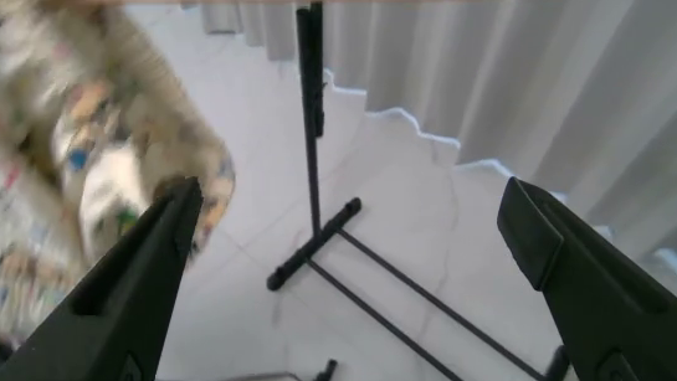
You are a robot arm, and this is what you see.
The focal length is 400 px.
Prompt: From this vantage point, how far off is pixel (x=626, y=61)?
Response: Approx. 0.97 metres.

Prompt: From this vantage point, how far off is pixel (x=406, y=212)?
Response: Approx. 1.32 metres.

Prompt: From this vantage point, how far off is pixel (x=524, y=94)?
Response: Approx. 1.21 metres.

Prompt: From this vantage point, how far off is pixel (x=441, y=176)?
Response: Approx. 1.41 metres.

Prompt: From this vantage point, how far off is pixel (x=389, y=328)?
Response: Approx. 1.07 metres.

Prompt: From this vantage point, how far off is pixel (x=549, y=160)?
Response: Approx. 1.25 metres.

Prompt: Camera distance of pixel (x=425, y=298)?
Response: Approx. 1.14 metres.

